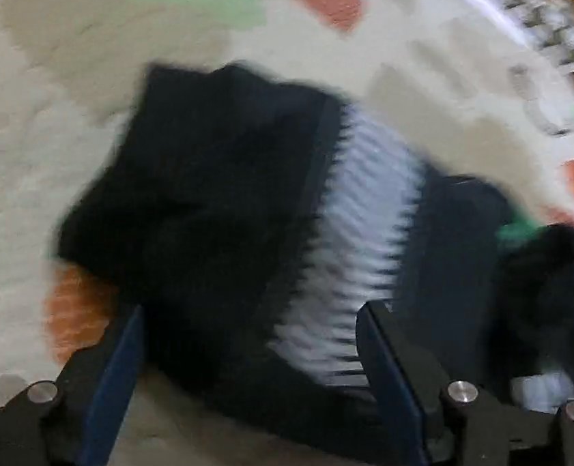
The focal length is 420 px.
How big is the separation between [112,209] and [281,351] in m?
0.066

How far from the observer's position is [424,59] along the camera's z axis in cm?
31.3

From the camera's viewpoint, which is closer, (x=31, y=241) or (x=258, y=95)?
(x=31, y=241)

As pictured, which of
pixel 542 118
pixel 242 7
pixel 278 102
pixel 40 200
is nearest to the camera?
pixel 40 200

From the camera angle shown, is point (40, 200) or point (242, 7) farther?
point (242, 7)

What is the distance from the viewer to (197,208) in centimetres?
12.2

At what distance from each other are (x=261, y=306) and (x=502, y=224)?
0.447 feet

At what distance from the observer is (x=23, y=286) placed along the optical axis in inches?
4.43

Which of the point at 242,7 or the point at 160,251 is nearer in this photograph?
the point at 160,251

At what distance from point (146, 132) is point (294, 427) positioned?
4.17 inches

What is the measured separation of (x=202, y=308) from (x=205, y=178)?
0.039m

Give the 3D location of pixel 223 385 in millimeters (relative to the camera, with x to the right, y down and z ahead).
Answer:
(-17, 44, 114)

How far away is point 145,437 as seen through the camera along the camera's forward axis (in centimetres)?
11.1

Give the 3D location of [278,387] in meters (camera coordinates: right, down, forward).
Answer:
(-0.002, 0.046, 0.118)

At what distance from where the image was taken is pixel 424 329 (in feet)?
0.481

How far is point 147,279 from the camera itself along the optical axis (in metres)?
0.117

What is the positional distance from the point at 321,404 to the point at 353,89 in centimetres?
18.6

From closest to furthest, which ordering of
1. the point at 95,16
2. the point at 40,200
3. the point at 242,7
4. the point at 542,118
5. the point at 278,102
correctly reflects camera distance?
the point at 40,200 → the point at 278,102 → the point at 95,16 → the point at 242,7 → the point at 542,118

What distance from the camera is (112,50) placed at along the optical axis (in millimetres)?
172

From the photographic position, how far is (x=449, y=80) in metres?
0.315

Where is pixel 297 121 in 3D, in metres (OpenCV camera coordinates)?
(0.004, -0.040, 0.147)

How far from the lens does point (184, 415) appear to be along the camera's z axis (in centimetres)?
11.9
